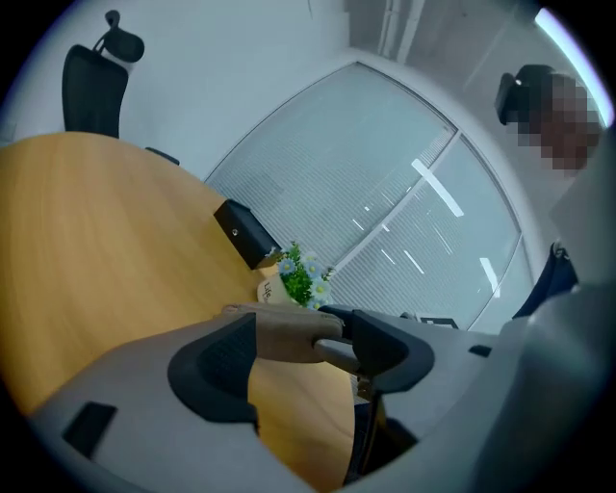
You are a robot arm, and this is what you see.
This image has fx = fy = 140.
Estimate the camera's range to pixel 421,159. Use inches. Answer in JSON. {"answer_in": 28.9}
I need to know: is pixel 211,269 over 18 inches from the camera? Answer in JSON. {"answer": false}
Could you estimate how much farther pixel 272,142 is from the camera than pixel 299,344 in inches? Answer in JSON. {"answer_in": 28.3}
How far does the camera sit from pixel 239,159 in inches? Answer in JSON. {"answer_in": 35.6}
